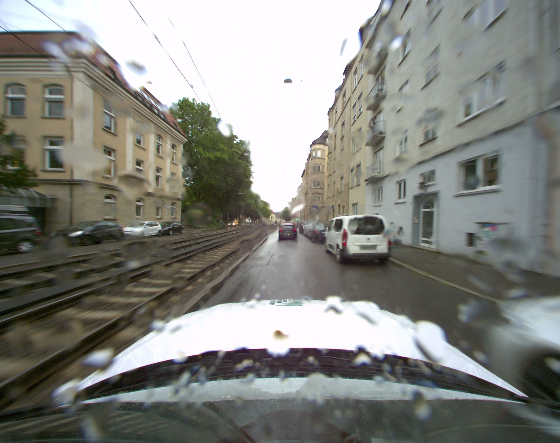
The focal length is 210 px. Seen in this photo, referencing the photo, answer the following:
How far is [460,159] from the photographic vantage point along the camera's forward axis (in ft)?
26.6

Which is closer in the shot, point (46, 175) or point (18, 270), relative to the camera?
point (18, 270)

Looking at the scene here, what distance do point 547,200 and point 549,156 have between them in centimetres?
110

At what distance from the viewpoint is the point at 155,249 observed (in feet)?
36.2

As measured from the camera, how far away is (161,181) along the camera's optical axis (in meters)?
27.7

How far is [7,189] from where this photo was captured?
1170 centimetres

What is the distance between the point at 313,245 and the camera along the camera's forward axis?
43.3ft

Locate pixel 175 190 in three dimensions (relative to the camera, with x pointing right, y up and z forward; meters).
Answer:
(-16.15, 4.31, 31.31)

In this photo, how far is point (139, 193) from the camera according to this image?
23.0 m

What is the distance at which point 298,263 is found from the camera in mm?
7512

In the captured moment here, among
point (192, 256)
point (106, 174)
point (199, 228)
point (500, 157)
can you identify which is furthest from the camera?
point (199, 228)

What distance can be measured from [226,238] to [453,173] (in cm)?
1453

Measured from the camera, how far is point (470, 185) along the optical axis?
822 cm

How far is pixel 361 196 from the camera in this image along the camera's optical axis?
1831 centimetres

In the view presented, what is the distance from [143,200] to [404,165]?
2618 cm

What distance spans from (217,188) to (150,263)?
35393 millimetres

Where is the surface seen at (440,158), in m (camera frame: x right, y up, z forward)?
(6.87, 2.68, 9.21)

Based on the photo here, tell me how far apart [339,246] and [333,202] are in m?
22.0

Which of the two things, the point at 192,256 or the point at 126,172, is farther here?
the point at 126,172

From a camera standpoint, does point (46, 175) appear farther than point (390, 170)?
Yes

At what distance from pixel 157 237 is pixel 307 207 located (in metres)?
45.0

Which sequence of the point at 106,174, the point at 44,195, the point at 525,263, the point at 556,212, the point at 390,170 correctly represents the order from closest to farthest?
the point at 556,212 < the point at 525,263 < the point at 390,170 < the point at 44,195 < the point at 106,174

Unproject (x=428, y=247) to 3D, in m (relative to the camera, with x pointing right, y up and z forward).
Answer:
(6.83, -1.26, 9.87)
